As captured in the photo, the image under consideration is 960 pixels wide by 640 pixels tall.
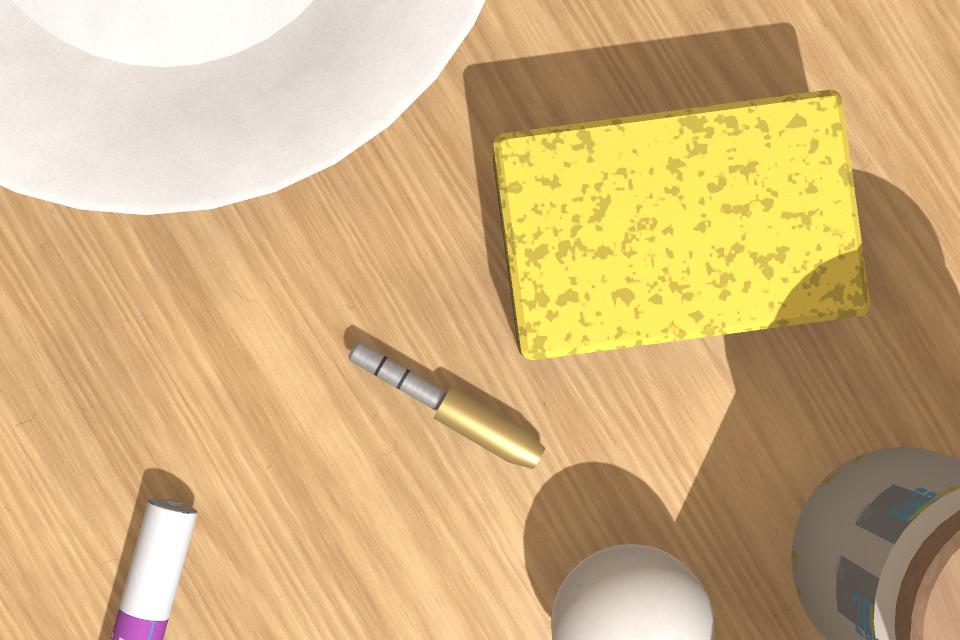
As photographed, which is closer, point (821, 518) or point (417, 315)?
point (821, 518)

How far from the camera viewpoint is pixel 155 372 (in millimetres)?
393

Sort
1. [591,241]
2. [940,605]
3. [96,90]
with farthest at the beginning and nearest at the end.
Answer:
[96,90] → [591,241] → [940,605]

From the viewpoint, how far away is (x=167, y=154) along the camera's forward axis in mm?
377

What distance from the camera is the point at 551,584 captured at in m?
0.393

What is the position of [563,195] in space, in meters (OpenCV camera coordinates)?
(0.022, -0.033, 0.362)

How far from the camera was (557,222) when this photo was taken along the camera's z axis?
362 millimetres

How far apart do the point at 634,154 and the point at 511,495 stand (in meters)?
0.105

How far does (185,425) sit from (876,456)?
19.7 cm

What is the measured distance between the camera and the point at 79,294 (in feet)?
1.291

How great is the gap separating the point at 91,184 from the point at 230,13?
65 mm

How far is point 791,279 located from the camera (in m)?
0.362

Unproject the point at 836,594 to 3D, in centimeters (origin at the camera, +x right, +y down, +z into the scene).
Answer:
(8.9, 6.9, 33.7)

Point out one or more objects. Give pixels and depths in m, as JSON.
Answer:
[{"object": "sponge", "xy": [680, 225], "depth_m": 0.362}]

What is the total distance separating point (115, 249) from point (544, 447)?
0.138m

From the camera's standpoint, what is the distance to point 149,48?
0.390m

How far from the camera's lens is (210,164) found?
0.375m
